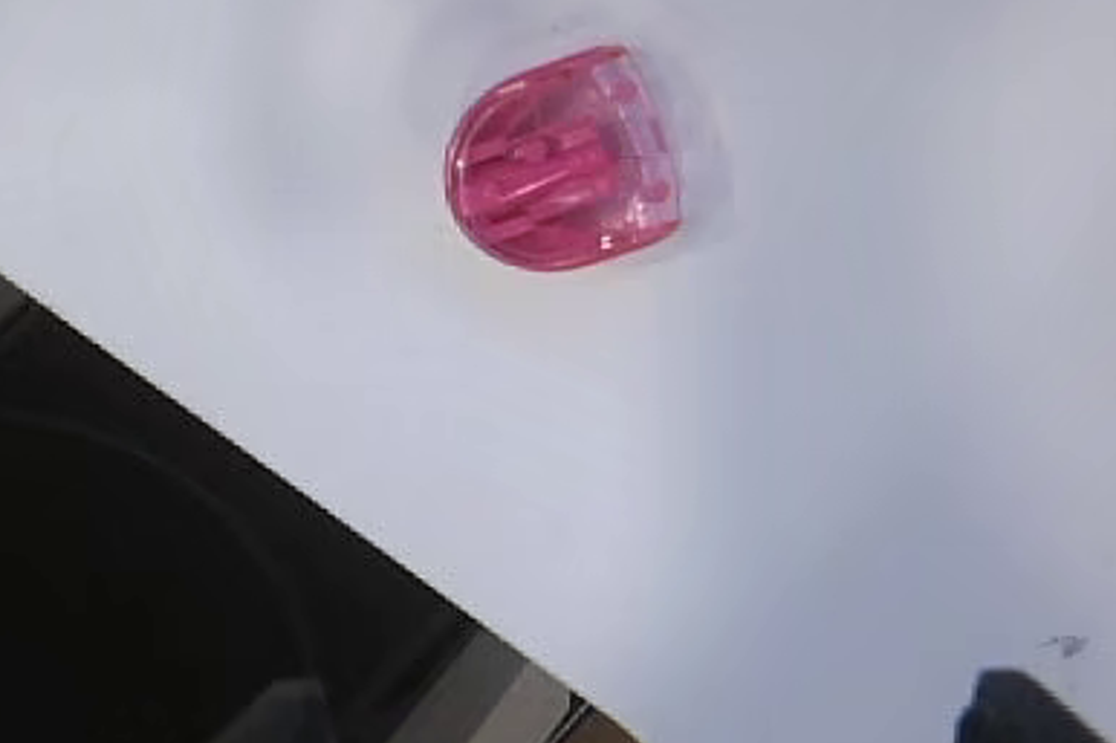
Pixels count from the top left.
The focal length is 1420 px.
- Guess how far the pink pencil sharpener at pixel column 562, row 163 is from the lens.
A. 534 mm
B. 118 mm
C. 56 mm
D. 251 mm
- D. 251 mm
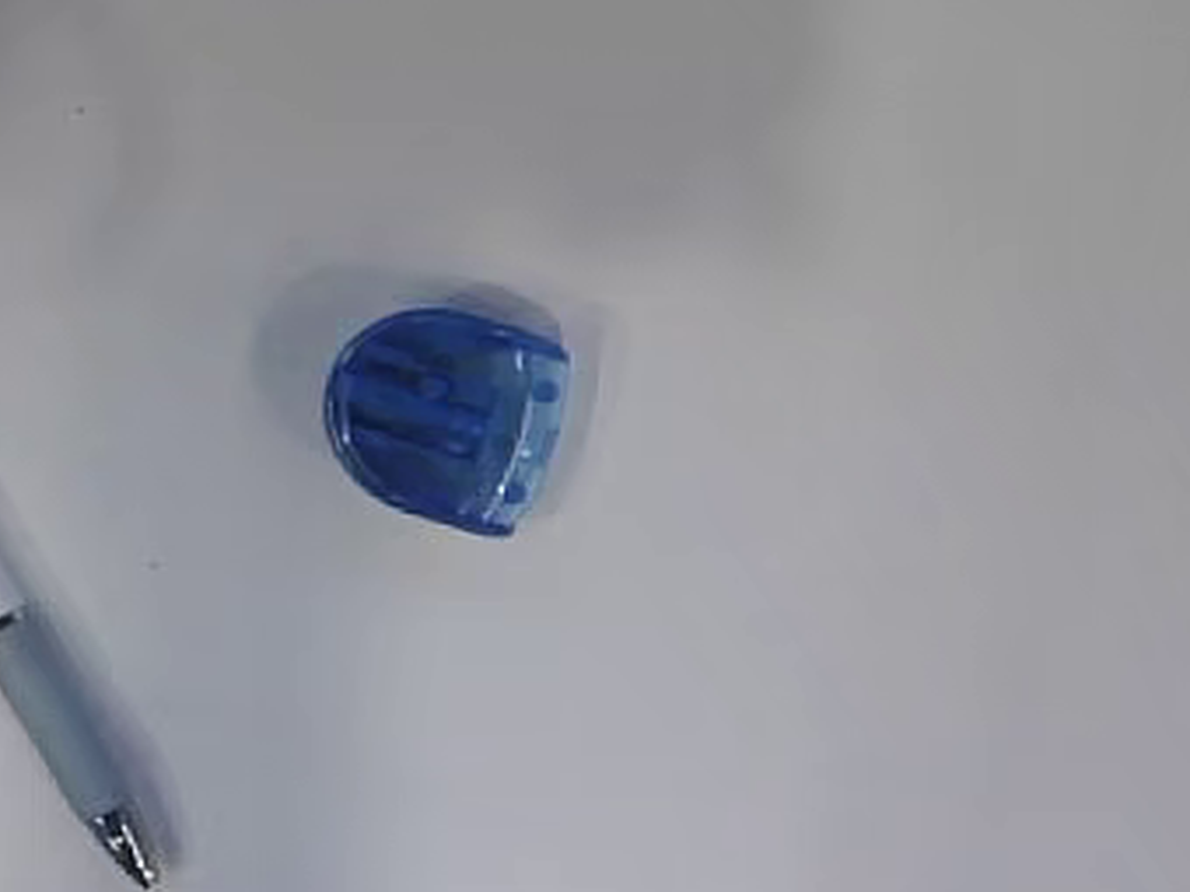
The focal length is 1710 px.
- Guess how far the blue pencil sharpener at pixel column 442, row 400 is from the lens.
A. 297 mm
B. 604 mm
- A. 297 mm
